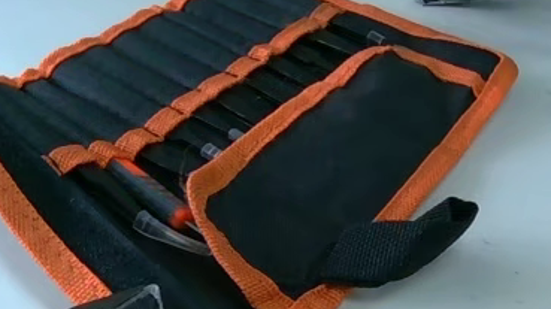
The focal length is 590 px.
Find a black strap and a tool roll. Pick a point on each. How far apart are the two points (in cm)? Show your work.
Black strap: at (374, 254), depth ≈ 19.2 cm
Tool roll: at (238, 150), depth ≈ 22.2 cm
Difference across the image ≈ 6.1 cm
Depth difference = 22.2 - 19.2 = 3.0 cm
Distance = √(difference across the image² + depth difference²) = √(6.1² + 3.0²) = 6.8 cm
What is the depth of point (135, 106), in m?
0.242
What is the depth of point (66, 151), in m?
0.217
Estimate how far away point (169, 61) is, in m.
0.264
